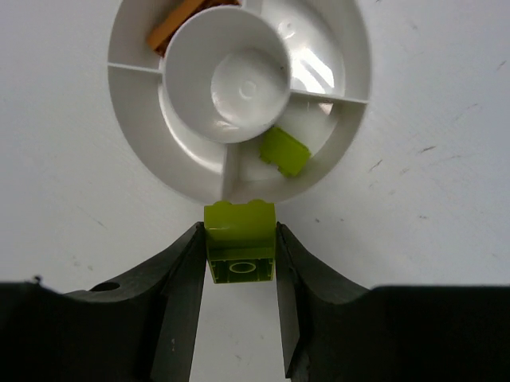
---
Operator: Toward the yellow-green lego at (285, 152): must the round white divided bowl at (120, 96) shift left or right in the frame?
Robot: right
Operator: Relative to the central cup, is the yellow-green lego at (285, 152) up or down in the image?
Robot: down
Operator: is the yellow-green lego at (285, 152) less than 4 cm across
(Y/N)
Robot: Y
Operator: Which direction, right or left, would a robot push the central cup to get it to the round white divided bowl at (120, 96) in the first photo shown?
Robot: left
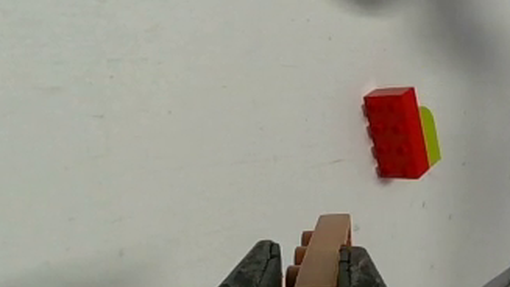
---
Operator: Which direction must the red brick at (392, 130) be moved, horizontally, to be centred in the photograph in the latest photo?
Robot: left
